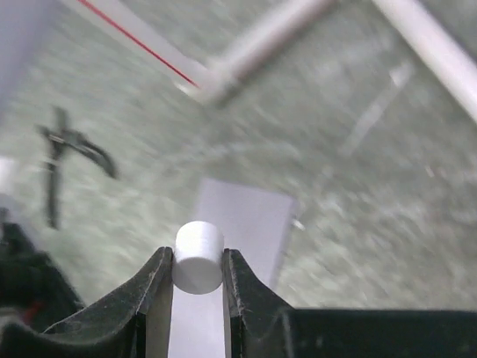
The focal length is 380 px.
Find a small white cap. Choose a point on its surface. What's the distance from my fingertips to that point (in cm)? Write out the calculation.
Where the fingertips would meet: pixel (201, 257), depth ≈ 14.9 cm
Small white cap: pixel (198, 245), depth ≈ 14.0 cm
Forward = object depth - fingertip depth = 14.0 - 14.9 = -0.9 cm
Right of the fingertips ≈ 0.0 cm
Down from the fingertips ≈ -0.5 cm
Straight-line distance = sqrt(forward^2 + right^2 + down^2) = sqrt((-0.9)^2 + 0.0^2 + (-0.5)^2) = 1.0 cm
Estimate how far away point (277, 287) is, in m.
0.373
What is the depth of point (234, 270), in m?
0.116
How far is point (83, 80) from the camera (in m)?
0.548
